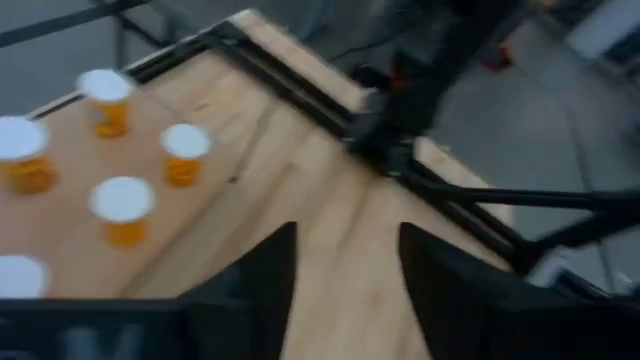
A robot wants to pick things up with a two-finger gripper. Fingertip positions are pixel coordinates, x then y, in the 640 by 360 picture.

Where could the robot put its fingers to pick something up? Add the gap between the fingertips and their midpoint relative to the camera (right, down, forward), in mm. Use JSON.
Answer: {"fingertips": [[70, 102], [142, 106]], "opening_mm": 68, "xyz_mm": [-237, -87, 356]}

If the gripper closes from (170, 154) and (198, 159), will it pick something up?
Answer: No

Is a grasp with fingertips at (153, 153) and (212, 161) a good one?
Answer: Yes

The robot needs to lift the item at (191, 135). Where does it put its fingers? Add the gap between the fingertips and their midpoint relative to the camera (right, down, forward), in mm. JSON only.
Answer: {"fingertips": [[153, 150], [214, 162]], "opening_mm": 65, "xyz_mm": [-154, -30, 362]}

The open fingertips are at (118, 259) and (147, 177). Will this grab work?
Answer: Yes

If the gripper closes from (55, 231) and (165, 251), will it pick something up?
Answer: No

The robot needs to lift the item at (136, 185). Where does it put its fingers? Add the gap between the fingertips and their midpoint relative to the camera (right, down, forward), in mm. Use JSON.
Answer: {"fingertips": [[82, 217], [162, 210]], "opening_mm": 65, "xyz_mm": [-186, 29, 303]}

